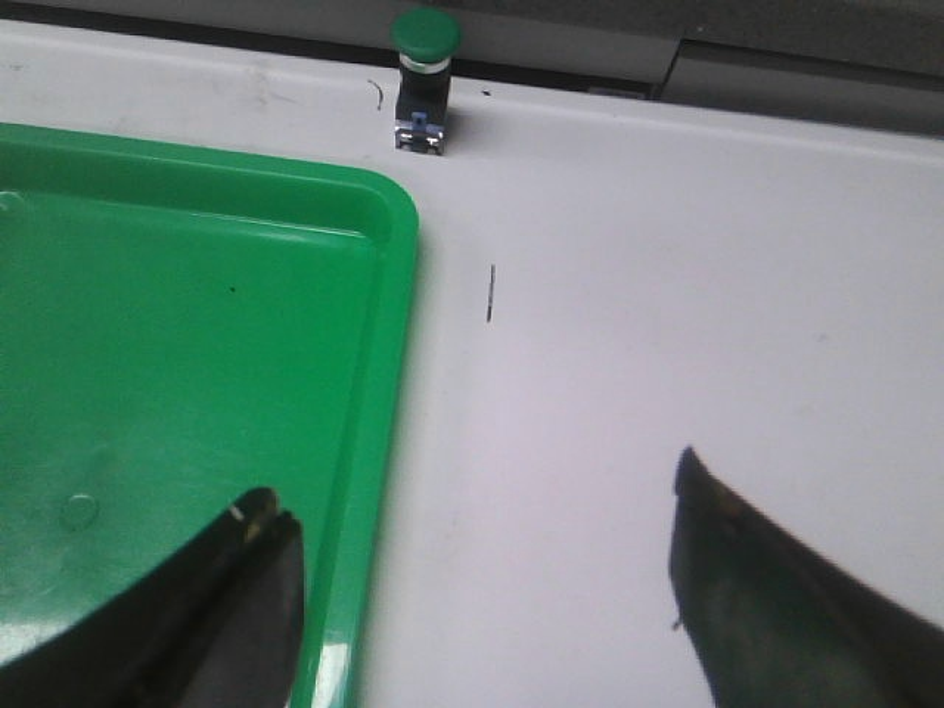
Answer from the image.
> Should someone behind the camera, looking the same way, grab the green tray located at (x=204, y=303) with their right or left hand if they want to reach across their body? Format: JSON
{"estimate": "right"}
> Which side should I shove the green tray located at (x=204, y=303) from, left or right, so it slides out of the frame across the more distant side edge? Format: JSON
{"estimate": "left"}
